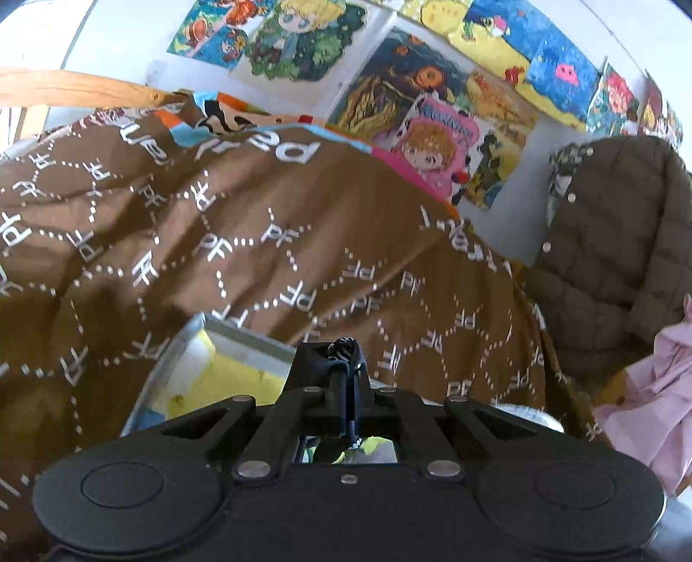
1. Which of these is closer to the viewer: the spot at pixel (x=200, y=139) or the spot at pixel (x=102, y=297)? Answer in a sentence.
The nearer one is the spot at pixel (x=102, y=297).
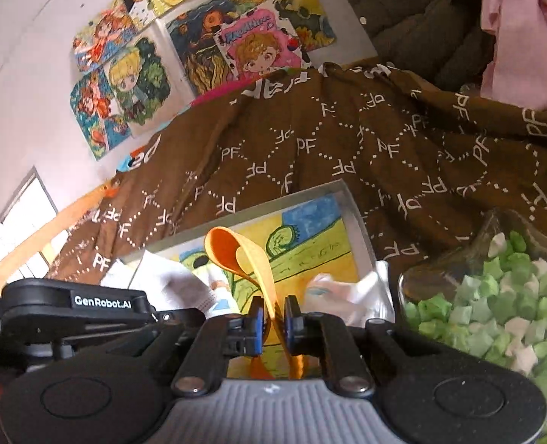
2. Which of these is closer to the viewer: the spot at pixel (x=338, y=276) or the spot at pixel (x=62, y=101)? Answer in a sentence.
The nearer one is the spot at pixel (x=338, y=276).
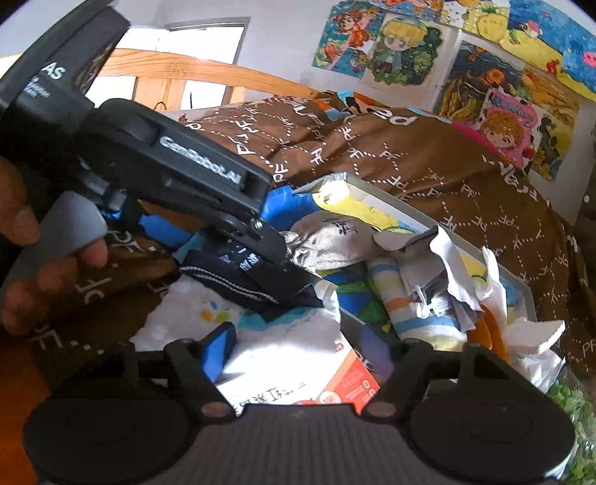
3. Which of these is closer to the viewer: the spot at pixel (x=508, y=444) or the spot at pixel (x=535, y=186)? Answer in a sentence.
The nearer one is the spot at pixel (x=508, y=444).
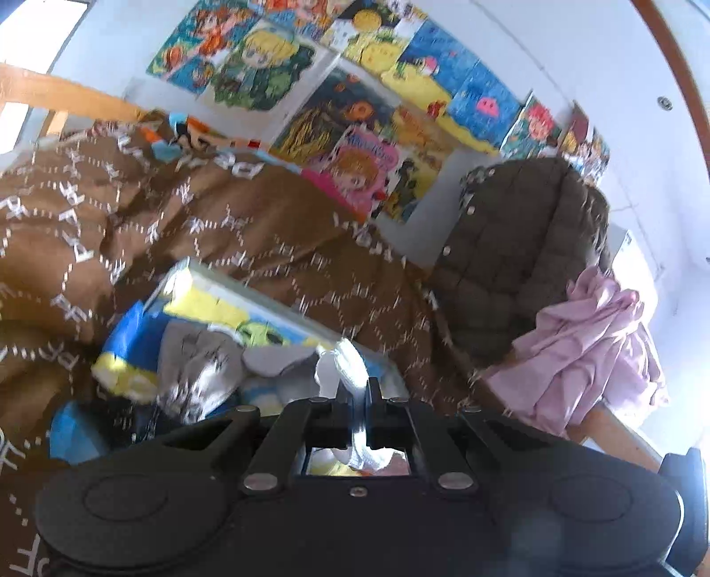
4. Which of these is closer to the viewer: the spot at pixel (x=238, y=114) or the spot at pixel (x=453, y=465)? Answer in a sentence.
The nearer one is the spot at pixel (x=453, y=465).
